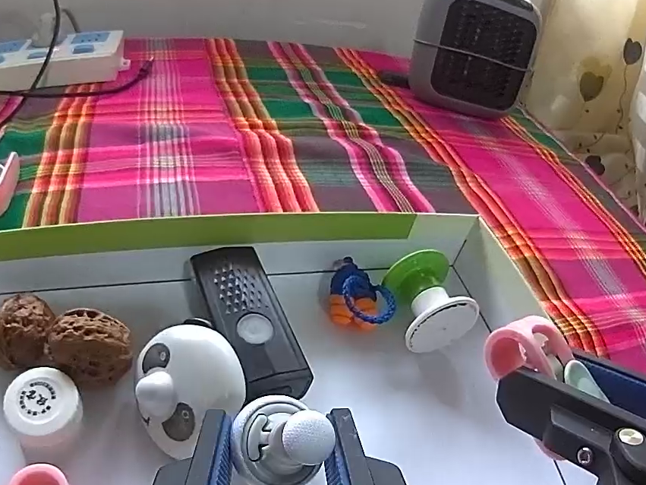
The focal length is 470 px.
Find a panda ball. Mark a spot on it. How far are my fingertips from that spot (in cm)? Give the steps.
Where the fingertips would meet: at (275, 426), depth ≈ 13.1 cm
Panda ball: at (190, 378), depth ≈ 14.2 cm
Forward = object depth - fingertip depth = 14.2 - 13.1 = 1.1 cm
Right of the fingertips ≈ -2.6 cm
Down from the fingertips ≈ -1.2 cm
Straight-line distance = √(forward² + right² + down²) = √(1.1² + (-2.6)² + (-1.2)²) = 3.1 cm
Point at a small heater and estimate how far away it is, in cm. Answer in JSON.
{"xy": [478, 47], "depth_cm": 34.3}
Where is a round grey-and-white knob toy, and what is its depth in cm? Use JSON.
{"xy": [282, 448], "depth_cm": 10.6}
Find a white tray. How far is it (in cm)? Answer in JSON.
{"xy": [436, 465], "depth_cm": 16.0}
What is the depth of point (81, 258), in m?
0.18
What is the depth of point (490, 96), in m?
0.38
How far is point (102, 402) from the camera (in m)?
0.16
